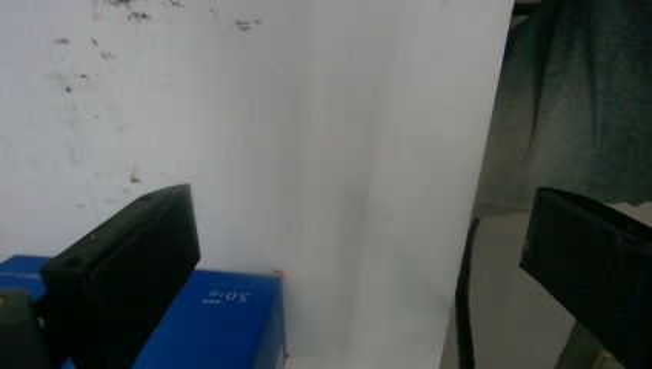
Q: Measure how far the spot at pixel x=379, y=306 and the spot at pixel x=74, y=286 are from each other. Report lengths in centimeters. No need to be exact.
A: 26 centimeters
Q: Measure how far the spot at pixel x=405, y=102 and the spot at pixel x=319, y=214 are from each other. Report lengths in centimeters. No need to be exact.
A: 10 centimeters
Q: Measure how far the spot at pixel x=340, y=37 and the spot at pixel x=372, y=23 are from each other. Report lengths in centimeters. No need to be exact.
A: 2 centimeters
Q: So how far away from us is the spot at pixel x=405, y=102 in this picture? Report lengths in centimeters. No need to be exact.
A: 22 centimeters
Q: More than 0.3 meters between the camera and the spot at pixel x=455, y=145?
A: no
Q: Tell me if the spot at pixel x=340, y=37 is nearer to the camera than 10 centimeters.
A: no
